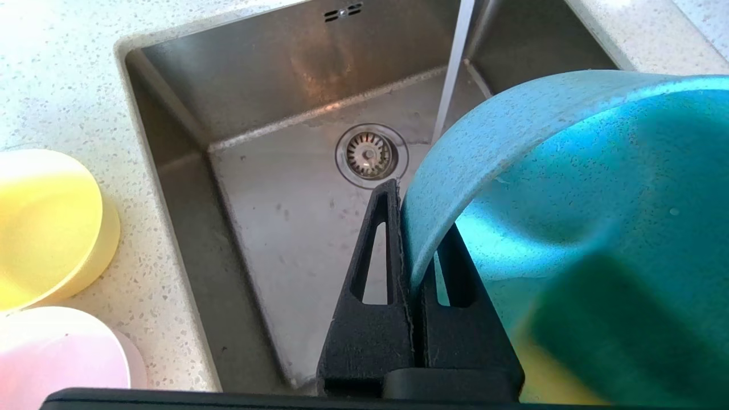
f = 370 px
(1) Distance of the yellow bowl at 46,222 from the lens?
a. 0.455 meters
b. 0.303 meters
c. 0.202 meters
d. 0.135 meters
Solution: b
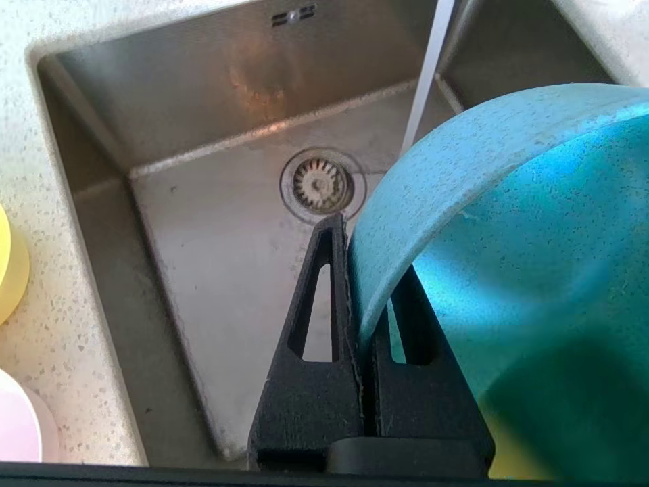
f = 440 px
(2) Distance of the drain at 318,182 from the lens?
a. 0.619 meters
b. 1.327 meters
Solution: a
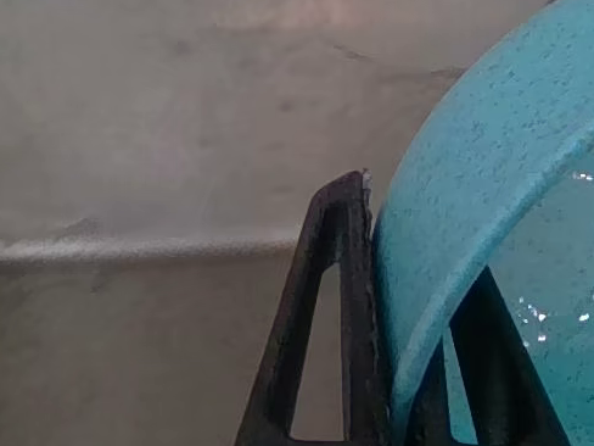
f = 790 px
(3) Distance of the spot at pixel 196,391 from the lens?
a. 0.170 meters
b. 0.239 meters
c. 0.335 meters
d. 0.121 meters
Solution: c
